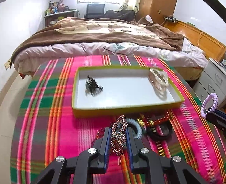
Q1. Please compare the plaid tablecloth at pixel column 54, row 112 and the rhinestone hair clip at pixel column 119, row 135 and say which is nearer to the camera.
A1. The rhinestone hair clip.

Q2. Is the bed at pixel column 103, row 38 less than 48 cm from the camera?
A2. No.

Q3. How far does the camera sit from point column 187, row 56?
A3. About 80.8 cm.

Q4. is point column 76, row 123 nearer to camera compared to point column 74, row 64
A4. Yes.

